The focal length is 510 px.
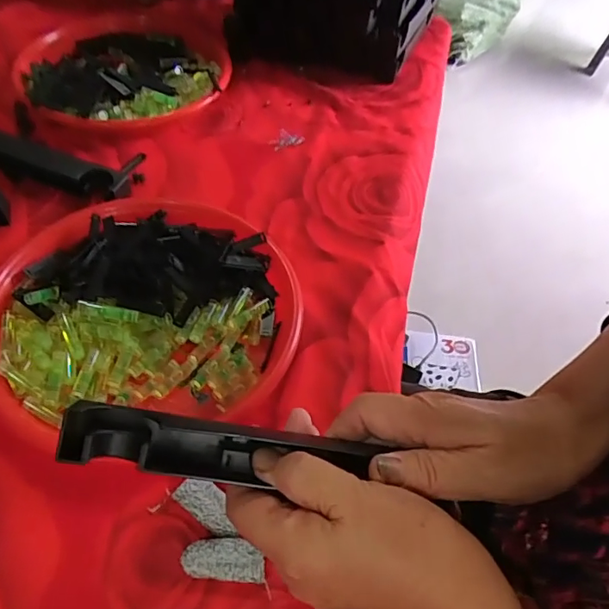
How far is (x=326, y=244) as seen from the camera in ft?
1.673

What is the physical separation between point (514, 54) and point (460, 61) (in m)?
0.523

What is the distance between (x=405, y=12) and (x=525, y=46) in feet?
6.857

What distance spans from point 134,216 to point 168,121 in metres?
0.152

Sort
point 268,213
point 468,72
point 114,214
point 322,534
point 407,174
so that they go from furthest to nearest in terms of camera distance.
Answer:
point 468,72, point 407,174, point 268,213, point 114,214, point 322,534

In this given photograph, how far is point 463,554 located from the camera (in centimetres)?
21.8

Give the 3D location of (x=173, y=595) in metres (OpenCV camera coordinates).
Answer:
(-0.082, 0.183, 0.310)

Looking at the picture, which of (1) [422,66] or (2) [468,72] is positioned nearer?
(1) [422,66]

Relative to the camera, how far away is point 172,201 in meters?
0.485

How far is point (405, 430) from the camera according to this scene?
0.872ft

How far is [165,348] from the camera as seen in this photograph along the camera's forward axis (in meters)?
0.400

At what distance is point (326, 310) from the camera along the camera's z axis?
455 millimetres

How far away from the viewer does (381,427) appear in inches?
10.70

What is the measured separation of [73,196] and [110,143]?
0.092 m

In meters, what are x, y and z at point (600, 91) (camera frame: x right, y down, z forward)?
(1.310, -0.939, 2.336)

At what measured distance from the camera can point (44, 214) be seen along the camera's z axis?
500 millimetres

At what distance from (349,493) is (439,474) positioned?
0.173 feet

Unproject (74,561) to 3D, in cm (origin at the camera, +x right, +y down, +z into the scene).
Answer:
(-14.8, 16.5, 31.7)

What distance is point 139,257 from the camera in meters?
0.426

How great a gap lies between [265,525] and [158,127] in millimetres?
472

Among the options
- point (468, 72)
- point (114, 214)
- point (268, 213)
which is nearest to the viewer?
point (114, 214)

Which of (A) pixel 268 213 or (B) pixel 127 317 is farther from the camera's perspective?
(A) pixel 268 213
